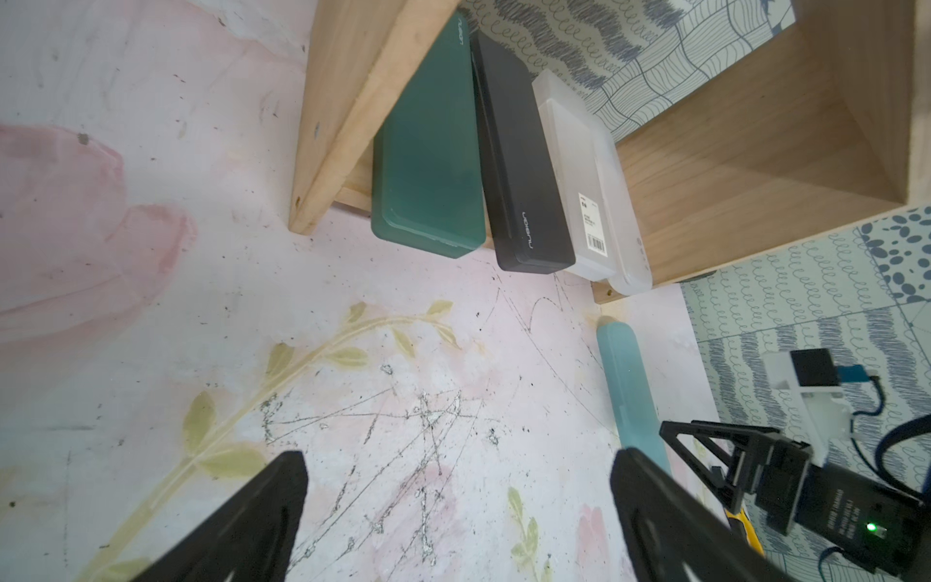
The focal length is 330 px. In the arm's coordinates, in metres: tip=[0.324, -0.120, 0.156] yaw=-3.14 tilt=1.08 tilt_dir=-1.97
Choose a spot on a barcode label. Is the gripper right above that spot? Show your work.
Barcode label: at (589, 207)
Going straight down, the gripper lands at: (322, 466)
Gap right in the picture ≈ 0.184 m
Gap up in the picture ≈ 0.207 m
Picture right, in the arm's axes = (cos(yaw), sin(yaw)) = (cos(-3.14), sin(-3.14)) = (-1.000, -0.002)
Picture up, in the arm's axes = (-sin(yaw), cos(yaw)) = (0.002, -1.000)
Move = gap right × picture right + gap up × picture up = 0.184 × (-1.000, -0.002) + 0.207 × (0.002, -1.000) = (-0.184, -0.207) m
Target = tip + move = (0.324, -0.120) + (-0.184, -0.207) = (0.140, -0.327) m
Distance to move = √((-0.184)² + (-0.207)²) = 0.277 m
Lined up (within 0.02 m)? 0.277 ≥ 0.02, so no
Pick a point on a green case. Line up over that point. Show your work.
Green case: at (428, 201)
Going straight down, the gripper lands at: (322, 466)
Gap right in the picture ≈ 0.008 m
Gap up in the picture ≈ 0.127 m
Picture right, in the arm's axes = (cos(yaw), sin(yaw)) = (cos(-3.14), sin(-3.14)) = (-1.000, -0.002)
Picture up, in the arm's axes = (-sin(yaw), cos(yaw)) = (0.002, -1.000)
Move = gap right × picture right + gap up × picture up = 0.008 × (-1.000, -0.002) + 0.127 × (0.002, -1.000) = (-0.008, -0.127) m
Target = tip + move = (0.324, -0.120) + (-0.008, -0.127) = (0.316, -0.247) m
Distance to move = √((-0.008)² + (-0.127)²) = 0.127 m
Lined up before the move (within 0.02 m)? 0.127 ≥ 0.02, so no
